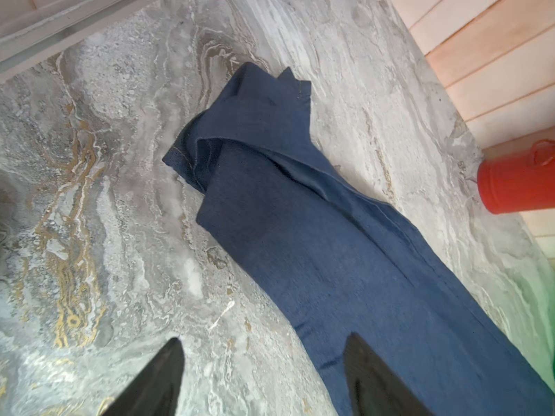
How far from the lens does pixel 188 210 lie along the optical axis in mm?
198

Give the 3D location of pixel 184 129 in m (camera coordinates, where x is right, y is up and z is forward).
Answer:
(-0.080, 0.062, 0.195)

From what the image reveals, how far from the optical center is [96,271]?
163 mm

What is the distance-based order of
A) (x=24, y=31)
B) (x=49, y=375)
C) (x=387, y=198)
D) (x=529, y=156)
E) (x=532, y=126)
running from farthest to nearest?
(x=532, y=126) → (x=529, y=156) → (x=387, y=198) → (x=24, y=31) → (x=49, y=375)

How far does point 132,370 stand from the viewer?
0.164 meters

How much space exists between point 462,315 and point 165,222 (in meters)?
0.407

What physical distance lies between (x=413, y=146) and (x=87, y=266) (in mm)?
402

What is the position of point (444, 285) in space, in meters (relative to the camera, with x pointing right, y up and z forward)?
(0.225, -0.099, 0.329)

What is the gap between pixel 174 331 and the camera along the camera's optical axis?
18.0 cm

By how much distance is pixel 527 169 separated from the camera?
362 millimetres

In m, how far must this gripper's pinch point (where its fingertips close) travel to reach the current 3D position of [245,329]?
0.126

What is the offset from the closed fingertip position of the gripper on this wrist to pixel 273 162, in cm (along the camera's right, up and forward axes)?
(0.3, 8.3, 7.2)

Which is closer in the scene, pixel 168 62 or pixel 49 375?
pixel 49 375

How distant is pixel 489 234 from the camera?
1.347ft

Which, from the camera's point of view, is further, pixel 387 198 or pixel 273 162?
pixel 387 198

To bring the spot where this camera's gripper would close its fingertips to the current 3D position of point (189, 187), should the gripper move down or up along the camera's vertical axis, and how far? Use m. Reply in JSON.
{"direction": "up", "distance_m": 0.070}

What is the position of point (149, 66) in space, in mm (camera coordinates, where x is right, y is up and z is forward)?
(-113, 116, 200)

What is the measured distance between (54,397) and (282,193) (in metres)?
0.199

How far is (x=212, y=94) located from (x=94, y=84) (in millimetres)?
94

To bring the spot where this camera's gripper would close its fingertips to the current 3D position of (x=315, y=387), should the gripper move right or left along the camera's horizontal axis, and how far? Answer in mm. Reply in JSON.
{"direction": "right", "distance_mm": 44}

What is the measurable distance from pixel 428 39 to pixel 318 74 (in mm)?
256

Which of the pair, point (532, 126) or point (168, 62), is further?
point (532, 126)

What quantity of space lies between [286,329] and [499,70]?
1.573 ft

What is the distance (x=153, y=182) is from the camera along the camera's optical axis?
18.9cm

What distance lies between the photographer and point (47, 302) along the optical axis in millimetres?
148

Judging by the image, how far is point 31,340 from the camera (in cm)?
14.1

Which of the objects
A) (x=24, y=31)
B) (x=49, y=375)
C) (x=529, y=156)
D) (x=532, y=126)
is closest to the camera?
(x=49, y=375)
